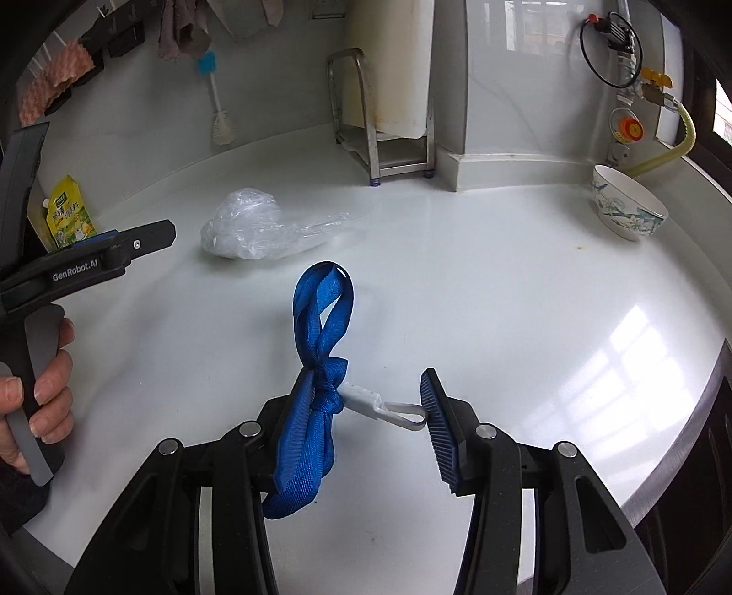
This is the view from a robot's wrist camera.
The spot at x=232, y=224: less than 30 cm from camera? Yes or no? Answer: Yes.
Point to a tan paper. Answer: Tan paper not visible.
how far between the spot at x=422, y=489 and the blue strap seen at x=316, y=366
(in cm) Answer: 8 cm.
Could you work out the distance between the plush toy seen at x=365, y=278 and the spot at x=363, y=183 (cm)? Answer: Not in frame.
